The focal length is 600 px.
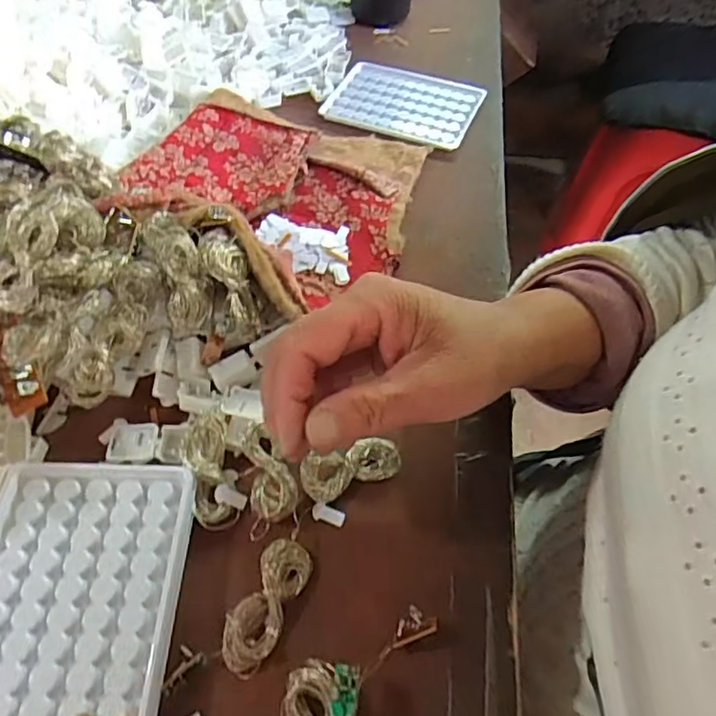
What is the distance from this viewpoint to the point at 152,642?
0.274 meters

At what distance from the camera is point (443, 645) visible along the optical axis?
0.291 meters

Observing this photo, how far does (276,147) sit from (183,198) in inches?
4.78

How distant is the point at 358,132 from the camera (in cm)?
50.0

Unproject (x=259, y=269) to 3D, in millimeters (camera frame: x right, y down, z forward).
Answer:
(-58, -53, 343)

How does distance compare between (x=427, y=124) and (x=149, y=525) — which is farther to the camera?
(x=427, y=124)

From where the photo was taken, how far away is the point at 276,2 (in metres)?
0.585

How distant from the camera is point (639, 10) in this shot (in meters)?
1.647

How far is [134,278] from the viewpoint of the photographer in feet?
1.123

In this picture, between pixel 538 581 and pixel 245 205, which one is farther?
pixel 245 205

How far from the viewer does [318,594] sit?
11.86 inches

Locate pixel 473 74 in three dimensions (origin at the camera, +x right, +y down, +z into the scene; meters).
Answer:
(0.114, -0.282, 0.568)

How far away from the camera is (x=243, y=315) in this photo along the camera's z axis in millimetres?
342

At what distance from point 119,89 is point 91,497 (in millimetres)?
365

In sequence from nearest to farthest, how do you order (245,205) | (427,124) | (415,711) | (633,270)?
(415,711), (633,270), (245,205), (427,124)

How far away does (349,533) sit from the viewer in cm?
31.7

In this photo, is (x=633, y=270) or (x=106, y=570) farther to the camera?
(x=633, y=270)

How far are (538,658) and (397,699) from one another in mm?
97

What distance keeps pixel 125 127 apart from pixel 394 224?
24.9 cm

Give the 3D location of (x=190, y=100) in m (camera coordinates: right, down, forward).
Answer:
(-0.149, -0.228, 0.502)

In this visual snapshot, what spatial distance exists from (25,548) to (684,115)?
102.7cm

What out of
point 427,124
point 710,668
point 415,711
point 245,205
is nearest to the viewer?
point 710,668

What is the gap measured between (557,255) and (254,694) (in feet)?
0.869
